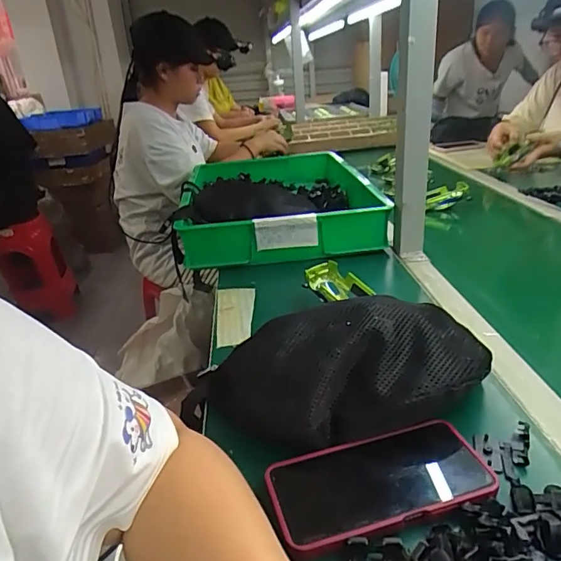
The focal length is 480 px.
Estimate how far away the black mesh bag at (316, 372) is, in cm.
43.9
